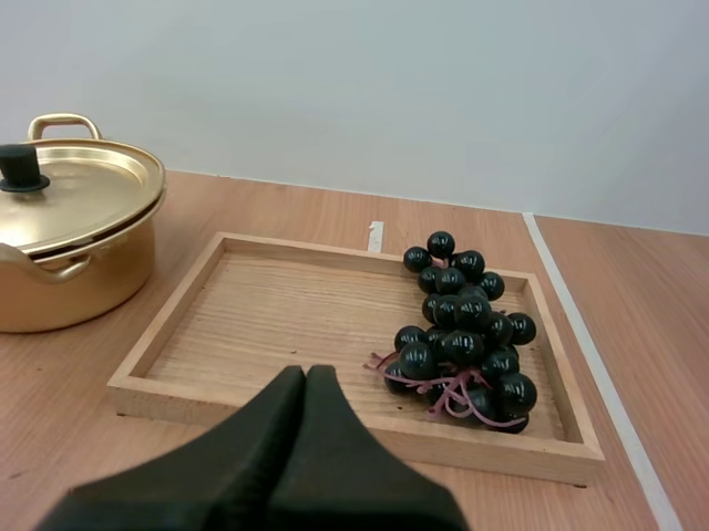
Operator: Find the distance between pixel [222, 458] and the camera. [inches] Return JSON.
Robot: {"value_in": 2.5}
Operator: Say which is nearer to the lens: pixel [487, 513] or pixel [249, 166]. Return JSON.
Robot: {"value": "pixel [487, 513]"}
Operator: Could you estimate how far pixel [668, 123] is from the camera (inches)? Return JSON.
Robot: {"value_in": 16.2}
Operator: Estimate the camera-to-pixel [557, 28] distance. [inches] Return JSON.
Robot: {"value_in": 14.7}
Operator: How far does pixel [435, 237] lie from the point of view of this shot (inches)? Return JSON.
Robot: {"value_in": 12.7}
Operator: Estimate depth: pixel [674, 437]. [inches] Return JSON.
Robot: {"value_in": 10.2}
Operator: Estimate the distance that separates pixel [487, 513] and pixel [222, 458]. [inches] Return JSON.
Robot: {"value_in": 7.7}
